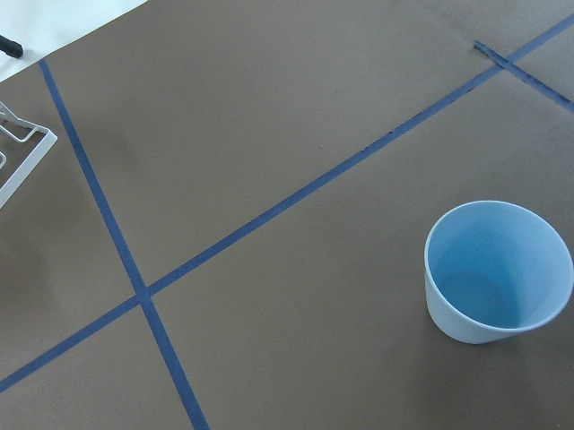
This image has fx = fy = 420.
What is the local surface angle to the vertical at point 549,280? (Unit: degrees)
10

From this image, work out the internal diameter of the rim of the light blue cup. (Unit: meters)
0.072

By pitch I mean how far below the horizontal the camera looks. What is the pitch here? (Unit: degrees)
59

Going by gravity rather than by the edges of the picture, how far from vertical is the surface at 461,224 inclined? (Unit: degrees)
10

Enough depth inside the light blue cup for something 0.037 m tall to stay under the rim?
yes

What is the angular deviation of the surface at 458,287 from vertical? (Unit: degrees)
84

